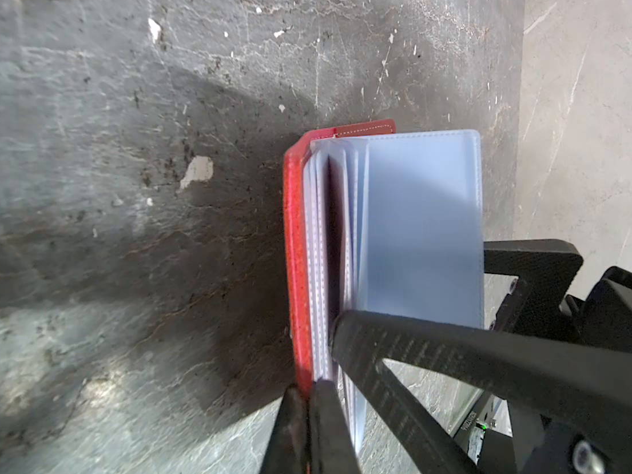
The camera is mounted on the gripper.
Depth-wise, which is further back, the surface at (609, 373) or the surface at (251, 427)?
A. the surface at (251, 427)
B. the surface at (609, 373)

A. the surface at (251, 427)

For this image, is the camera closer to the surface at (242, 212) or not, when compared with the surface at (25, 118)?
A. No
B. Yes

A. No

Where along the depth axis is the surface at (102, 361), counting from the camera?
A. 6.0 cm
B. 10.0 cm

B. 10.0 cm

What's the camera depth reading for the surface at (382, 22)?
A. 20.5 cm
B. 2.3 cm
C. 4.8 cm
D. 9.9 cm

A. 20.5 cm

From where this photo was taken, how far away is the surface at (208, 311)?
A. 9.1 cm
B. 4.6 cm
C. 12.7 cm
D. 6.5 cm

C. 12.7 cm

